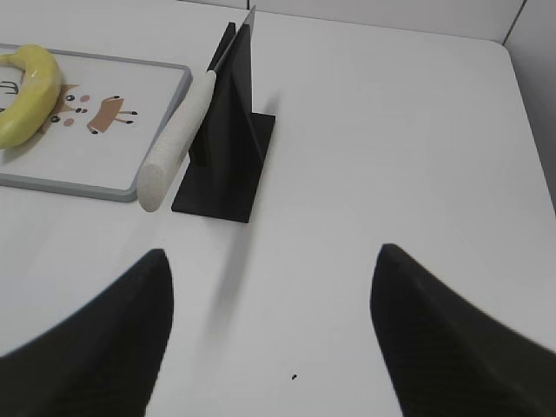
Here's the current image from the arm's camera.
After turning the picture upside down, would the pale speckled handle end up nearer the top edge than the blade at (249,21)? Yes
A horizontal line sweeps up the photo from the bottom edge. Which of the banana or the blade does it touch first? The banana
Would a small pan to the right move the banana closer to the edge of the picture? Yes
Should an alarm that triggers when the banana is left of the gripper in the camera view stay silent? No
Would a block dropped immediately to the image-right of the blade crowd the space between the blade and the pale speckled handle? No
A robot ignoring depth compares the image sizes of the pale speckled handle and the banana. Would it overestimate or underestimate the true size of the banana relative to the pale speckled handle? Underestimate
